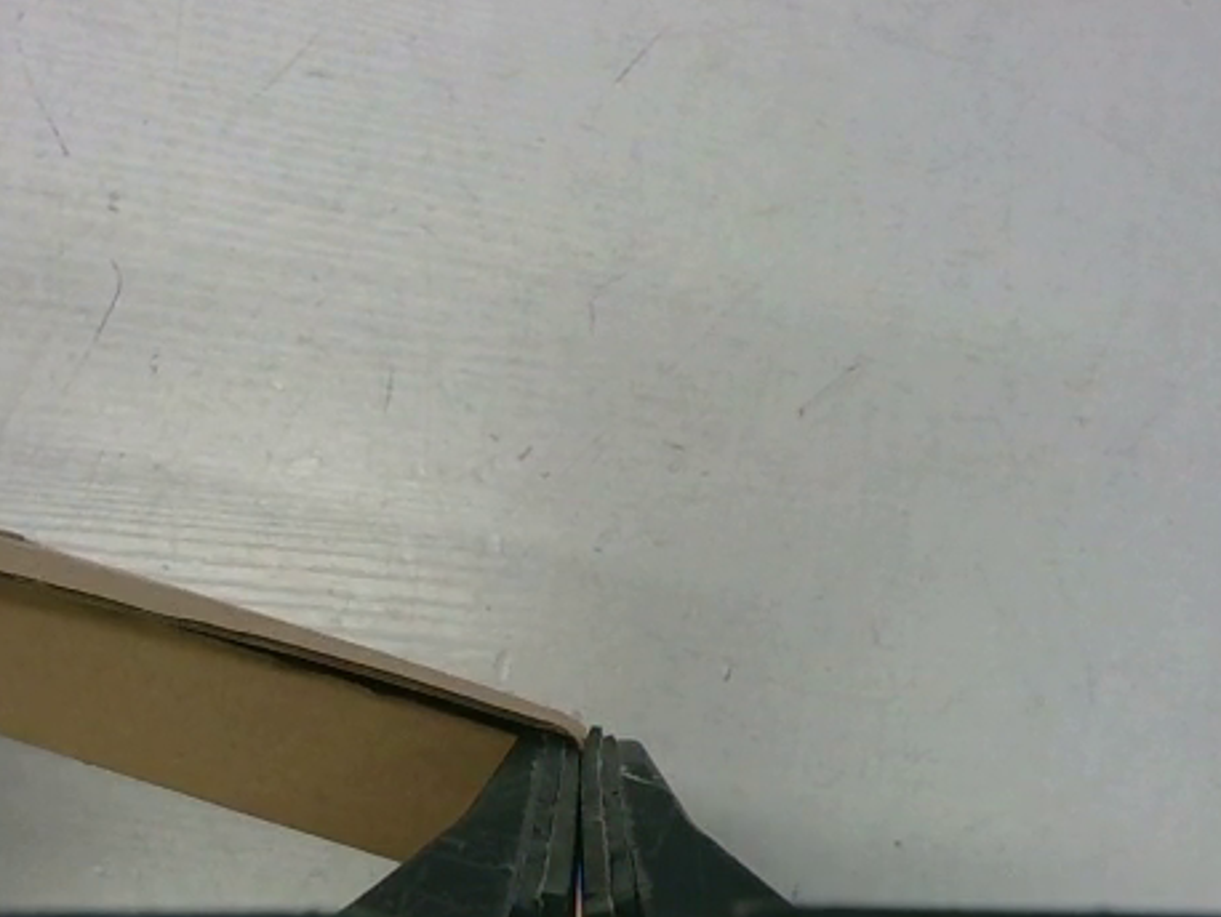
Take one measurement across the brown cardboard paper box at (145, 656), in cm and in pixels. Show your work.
Actual span ~ 3.1 cm
Edges: (110, 770), (168, 587)
Apparent span = sqrt((168 - 110)**2 + (770 - 587)**2) = 192 px
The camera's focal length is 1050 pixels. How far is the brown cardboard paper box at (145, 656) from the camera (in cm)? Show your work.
Depth = focal length * actual span / apparent span = 1050 * 3.1 / 192 = 17.0 cm
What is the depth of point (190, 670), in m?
0.158
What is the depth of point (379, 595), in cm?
24.4
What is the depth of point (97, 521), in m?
0.237
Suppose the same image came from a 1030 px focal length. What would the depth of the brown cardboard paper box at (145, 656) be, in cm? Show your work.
Depth = focal length * actual span / apparent span = 1030 * 3.1 / 192 = 16.6 cm
